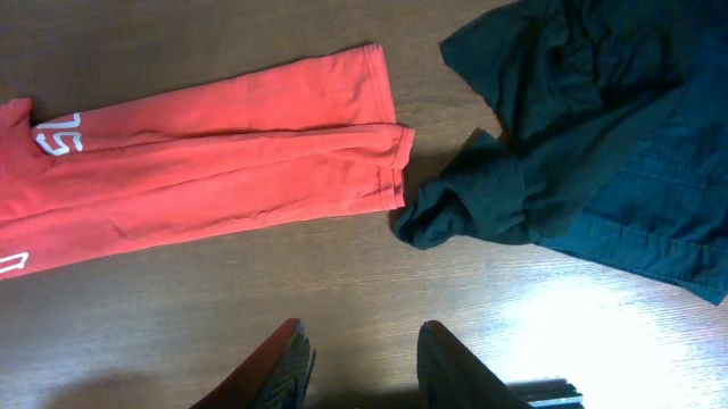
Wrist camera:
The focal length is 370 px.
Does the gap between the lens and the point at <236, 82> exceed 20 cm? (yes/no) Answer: yes
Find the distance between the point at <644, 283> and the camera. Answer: Maybe 38.6 cm.
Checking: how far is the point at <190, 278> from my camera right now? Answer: That's 43.1 cm.
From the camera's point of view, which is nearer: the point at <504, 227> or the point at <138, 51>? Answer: The point at <504, 227> is nearer the lens.
